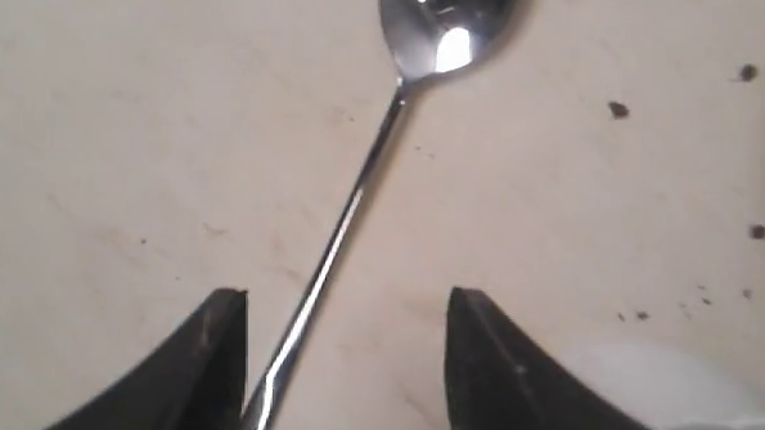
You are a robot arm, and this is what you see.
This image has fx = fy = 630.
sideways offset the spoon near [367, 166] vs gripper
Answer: 0.006 m to the right
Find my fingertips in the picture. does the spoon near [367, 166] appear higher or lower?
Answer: higher
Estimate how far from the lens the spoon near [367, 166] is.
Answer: around 0.201 m
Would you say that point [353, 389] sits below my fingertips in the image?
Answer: yes
